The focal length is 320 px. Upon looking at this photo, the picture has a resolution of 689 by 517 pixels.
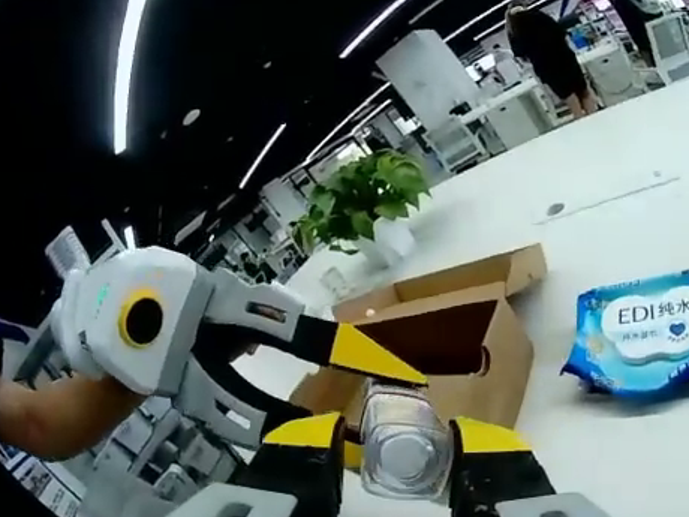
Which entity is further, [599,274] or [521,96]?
[521,96]

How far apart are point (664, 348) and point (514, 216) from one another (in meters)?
0.476

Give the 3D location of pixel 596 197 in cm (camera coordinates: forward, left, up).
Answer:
(41.0, -42.5, 11.3)

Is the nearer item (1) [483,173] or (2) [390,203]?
(2) [390,203]

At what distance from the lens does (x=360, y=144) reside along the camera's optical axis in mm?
5737

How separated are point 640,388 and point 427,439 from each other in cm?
20.9

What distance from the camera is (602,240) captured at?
331 millimetres

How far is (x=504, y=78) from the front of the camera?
13.818 ft

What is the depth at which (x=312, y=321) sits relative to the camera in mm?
156

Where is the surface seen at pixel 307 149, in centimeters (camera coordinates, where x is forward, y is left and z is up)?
(587.7, 75.6, 210.7)

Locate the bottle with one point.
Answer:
[402, 442]

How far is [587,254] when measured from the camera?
338mm

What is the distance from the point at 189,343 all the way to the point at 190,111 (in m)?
3.893

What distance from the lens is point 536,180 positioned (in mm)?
635

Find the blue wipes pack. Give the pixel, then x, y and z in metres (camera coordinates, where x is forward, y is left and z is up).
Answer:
(659,334), at (0.153, -0.249, -0.061)

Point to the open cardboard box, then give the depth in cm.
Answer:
[457,334], 33.9 cm

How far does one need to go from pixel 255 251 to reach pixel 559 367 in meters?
6.192

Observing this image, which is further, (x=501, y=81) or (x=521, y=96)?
(x=501, y=81)

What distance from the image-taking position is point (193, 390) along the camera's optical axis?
15.1 centimetres

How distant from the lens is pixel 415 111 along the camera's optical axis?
527.5cm
